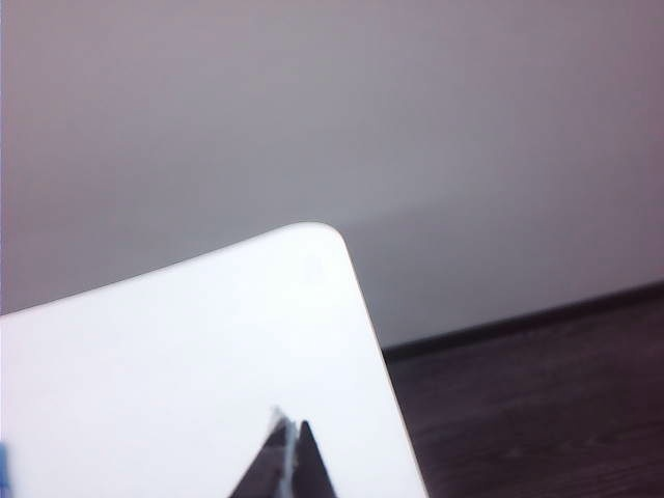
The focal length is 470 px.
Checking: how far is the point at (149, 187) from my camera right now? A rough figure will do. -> 77 cm
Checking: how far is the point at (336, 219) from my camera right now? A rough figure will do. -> 88 cm
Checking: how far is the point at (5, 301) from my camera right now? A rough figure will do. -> 86 cm
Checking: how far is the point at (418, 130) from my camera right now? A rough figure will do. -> 80 cm
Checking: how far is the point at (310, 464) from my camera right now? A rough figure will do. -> 8 cm
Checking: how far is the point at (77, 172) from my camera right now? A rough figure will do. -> 74 cm
